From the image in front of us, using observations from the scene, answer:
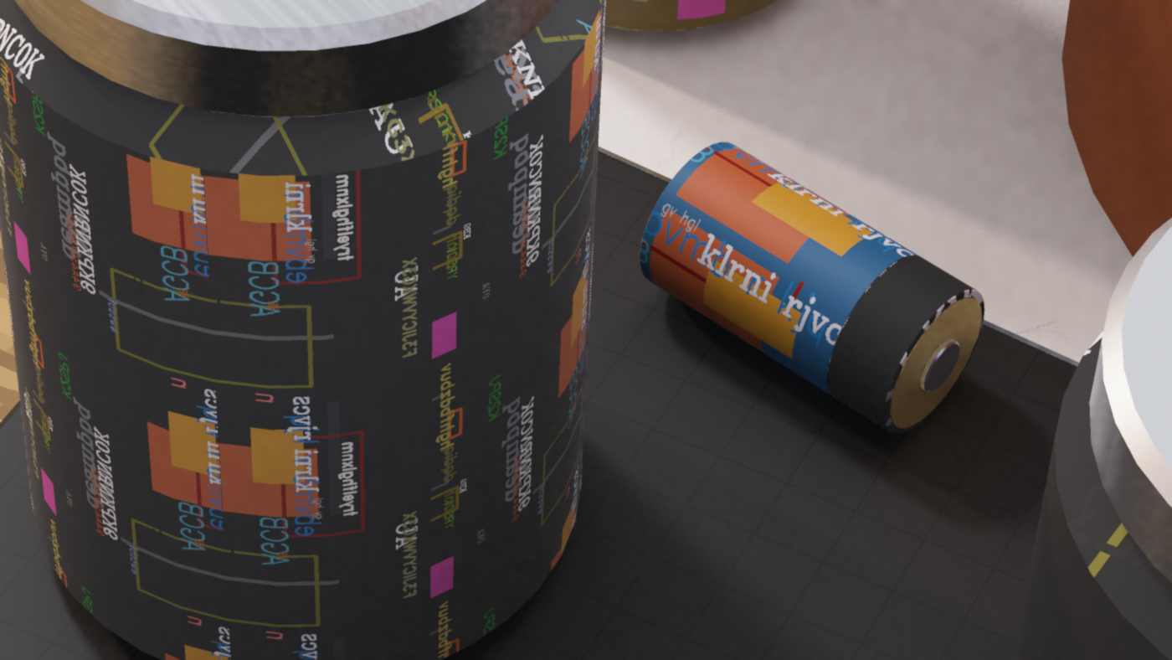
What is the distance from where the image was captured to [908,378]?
570 mm

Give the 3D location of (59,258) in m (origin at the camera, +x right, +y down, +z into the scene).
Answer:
(-0.070, -0.010, 0.489)

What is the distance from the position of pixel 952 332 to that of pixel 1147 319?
5.56 inches

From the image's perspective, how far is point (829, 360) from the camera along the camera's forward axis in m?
0.572

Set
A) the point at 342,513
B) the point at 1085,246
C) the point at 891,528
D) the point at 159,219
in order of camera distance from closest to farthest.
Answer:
the point at 159,219
the point at 342,513
the point at 891,528
the point at 1085,246

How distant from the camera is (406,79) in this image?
0.459 metres

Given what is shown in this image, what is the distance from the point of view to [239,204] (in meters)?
0.465

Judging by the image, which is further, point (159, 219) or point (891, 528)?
point (891, 528)

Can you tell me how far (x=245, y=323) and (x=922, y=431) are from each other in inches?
5.62

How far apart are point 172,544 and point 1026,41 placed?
8.01 inches

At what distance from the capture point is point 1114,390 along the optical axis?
1.401 ft

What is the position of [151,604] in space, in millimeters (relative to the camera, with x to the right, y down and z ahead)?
(-63, 39, 530)

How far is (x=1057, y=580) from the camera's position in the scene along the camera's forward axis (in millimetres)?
444

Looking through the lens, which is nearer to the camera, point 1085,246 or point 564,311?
point 564,311

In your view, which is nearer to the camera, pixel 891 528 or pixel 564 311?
pixel 564 311

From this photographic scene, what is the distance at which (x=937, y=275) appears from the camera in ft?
1.878

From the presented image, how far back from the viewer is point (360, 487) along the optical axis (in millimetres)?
506

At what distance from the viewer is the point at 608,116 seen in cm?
62.9

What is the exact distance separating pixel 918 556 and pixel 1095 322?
0.193ft

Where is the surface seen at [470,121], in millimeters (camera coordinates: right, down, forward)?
(-15, -26, 467)

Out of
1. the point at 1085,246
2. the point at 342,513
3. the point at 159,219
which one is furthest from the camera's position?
the point at 1085,246

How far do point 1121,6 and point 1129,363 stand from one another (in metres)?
0.173

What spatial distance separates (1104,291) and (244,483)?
16.8cm
